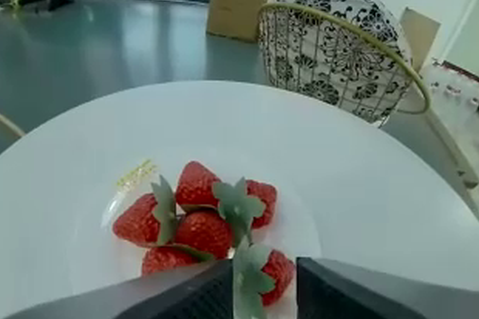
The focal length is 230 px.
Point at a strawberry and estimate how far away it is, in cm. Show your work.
Location: (203, 229)
Endpoints: (181, 221), (231, 241)
Apparent size = sqrt((231 - 181)^2 + (241 - 221)^2) = 54 px
Physical size ≈ 2.9 cm
Distance = focal length * physical size / apparent size = 230 * 2.9 / 54 = 12.4 cm
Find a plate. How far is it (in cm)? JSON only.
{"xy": [102, 260], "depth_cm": 11.1}
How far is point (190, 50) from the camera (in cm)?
200.0
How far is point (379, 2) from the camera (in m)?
0.341
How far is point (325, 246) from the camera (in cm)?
15.6
